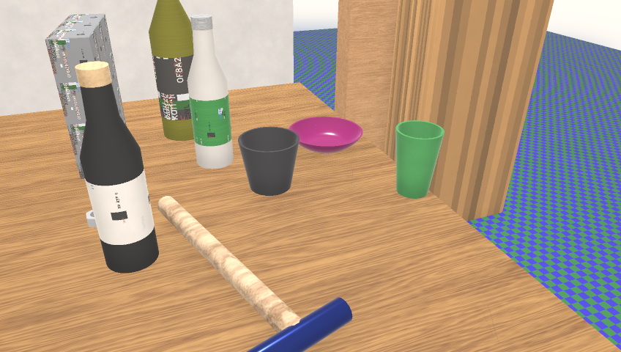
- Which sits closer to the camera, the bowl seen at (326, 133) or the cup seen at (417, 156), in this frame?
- the cup
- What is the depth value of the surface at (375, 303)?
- approx. 19.8 in
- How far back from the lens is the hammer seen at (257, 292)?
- approx. 18.9 in
